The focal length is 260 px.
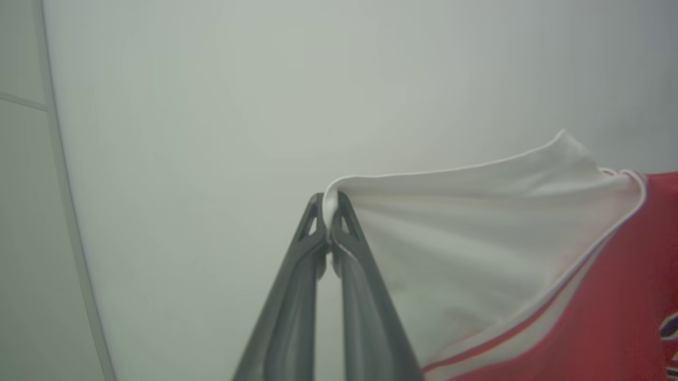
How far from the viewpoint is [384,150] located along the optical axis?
0.677 metres

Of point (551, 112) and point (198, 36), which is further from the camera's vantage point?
point (198, 36)

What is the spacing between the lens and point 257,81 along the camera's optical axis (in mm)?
705

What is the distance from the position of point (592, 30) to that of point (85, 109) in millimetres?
1236

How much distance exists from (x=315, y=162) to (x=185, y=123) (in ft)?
1.254

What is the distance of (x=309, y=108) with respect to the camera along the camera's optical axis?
69.6 centimetres

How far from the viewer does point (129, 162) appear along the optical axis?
0.590 metres

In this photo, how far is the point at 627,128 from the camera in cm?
59.2

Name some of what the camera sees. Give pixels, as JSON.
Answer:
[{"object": "jersey", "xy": [625, 297]}, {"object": "white sleeve", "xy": [466, 238]}]

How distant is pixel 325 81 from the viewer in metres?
0.696

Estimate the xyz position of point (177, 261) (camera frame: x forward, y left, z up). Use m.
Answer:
(0.697, 0.438, -0.215)

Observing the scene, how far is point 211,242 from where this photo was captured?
694mm

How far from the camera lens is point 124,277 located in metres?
0.705

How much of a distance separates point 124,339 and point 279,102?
78.8 cm

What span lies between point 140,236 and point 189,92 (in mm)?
424

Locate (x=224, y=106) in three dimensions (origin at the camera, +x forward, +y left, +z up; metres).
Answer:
(0.707, 0.311, 0.208)
